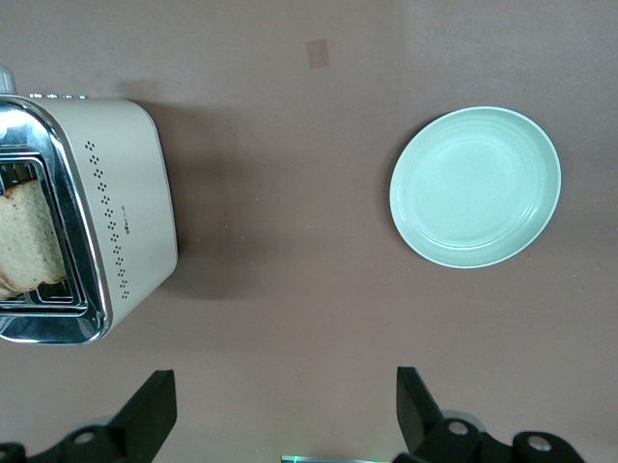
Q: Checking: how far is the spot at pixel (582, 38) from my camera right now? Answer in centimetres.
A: 40.4 centimetres.
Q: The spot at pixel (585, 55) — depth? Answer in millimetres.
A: 409 millimetres.
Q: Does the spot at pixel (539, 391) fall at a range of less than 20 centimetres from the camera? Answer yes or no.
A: No.
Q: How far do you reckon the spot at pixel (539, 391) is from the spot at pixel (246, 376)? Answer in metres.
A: 0.451 metres.
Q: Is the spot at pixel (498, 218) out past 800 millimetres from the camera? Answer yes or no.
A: No.
